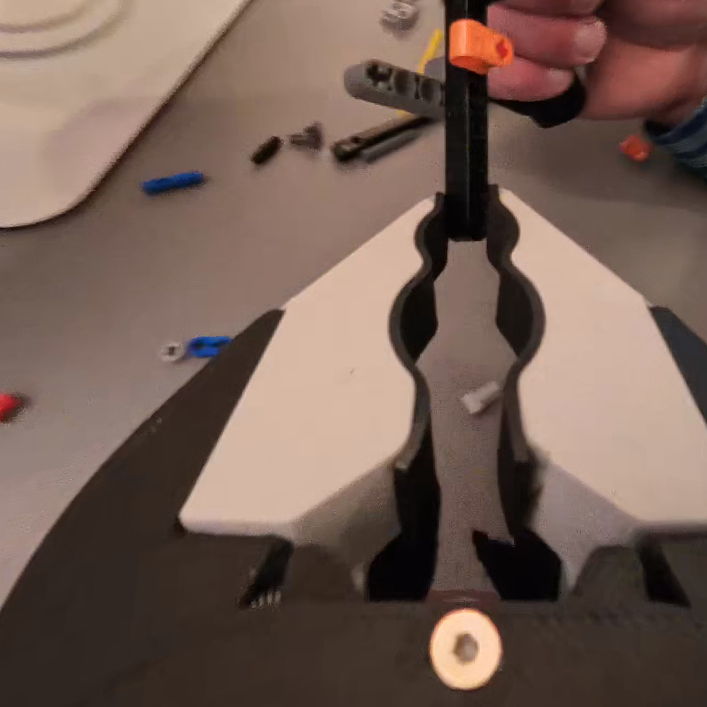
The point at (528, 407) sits 7.6 centimeters from the camera.
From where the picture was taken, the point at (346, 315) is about 9.5 centimeters away.
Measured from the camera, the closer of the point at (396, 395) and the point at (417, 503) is the point at (396, 395).
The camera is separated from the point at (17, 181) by 25.1 centimeters.
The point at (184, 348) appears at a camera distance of 23.4 centimeters.
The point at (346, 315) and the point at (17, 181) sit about 21.3 centimeters from each other.
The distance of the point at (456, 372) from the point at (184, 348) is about 10.6 centimeters.
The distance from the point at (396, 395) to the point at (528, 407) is 1.8 centimeters.
